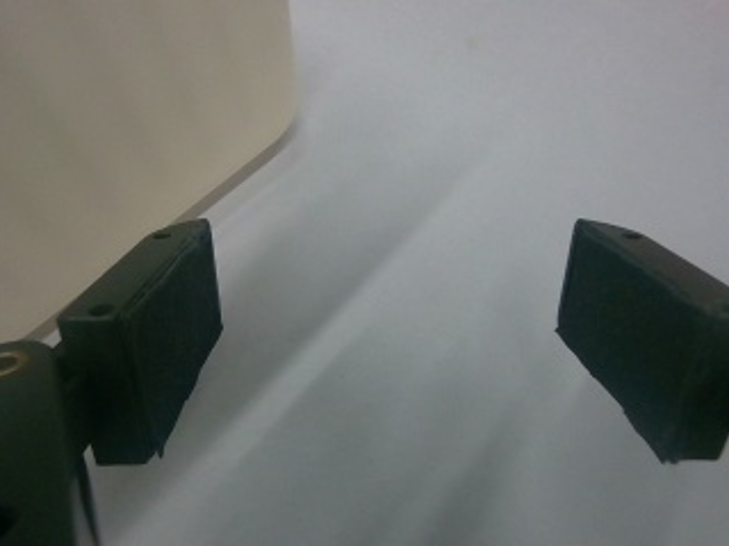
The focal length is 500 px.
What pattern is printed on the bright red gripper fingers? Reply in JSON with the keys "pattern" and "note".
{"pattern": null, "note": "The gripper fingers are not bright red; they are dark, nearly black, and have no printed pattern."}

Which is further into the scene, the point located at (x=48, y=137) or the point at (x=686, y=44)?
the point at (x=686, y=44)

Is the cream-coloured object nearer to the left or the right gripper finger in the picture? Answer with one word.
Left

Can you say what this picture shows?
Two dark gripper fingers are held open over a plain, pale surface, with part of a cream-coloured object with a rounded corner at the upper left.

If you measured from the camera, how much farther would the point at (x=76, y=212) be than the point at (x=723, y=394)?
~0.044 m

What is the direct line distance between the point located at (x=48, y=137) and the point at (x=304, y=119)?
~0.092 m

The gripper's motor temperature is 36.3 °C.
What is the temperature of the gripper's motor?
36.3 °C

